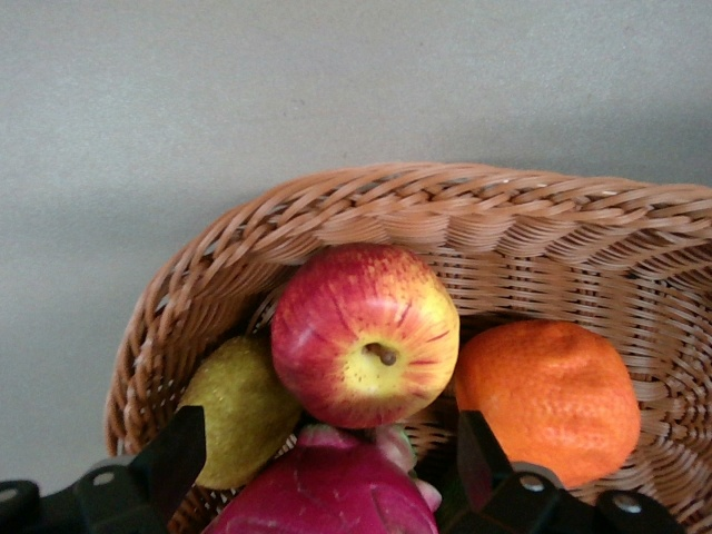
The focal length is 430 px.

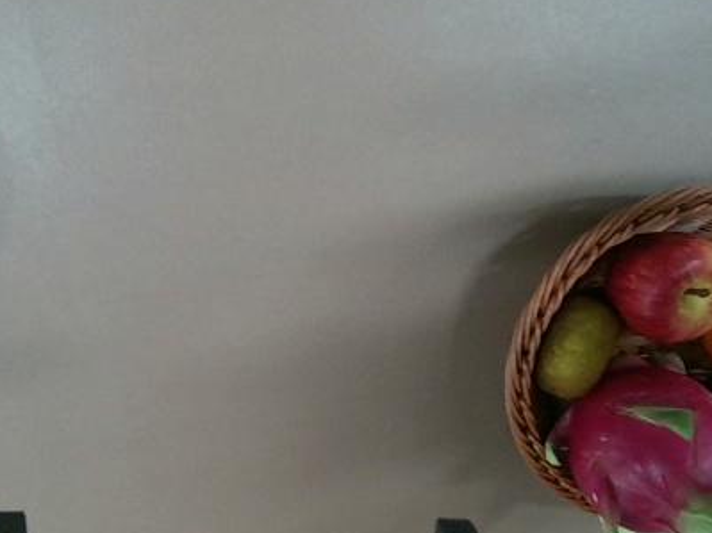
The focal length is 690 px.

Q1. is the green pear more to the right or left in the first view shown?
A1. Left

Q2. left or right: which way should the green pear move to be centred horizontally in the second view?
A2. Left

